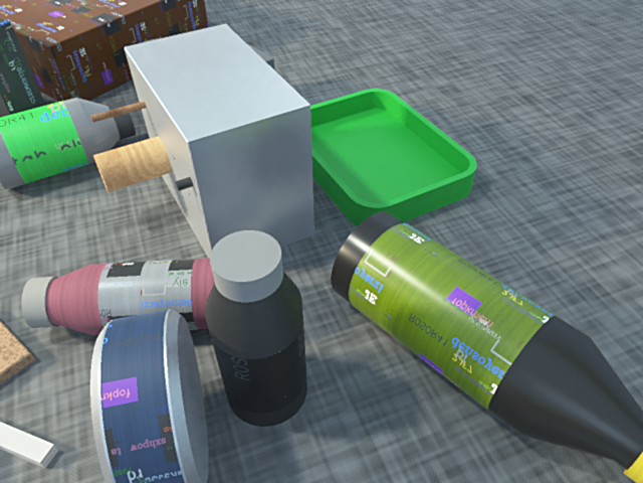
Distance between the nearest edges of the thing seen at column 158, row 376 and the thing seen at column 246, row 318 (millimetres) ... 12
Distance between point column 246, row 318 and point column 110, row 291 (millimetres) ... 115
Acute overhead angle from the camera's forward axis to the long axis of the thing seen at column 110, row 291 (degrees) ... 87
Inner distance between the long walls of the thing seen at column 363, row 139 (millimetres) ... 99
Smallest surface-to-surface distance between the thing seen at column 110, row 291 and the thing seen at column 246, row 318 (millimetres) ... 19
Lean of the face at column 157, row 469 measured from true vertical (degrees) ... 23
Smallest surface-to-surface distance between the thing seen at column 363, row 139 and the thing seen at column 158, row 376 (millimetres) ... 156
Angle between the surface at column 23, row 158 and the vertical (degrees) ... 14
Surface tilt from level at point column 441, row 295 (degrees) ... 27
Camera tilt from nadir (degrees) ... 45
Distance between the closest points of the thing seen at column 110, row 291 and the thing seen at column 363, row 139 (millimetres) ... 104
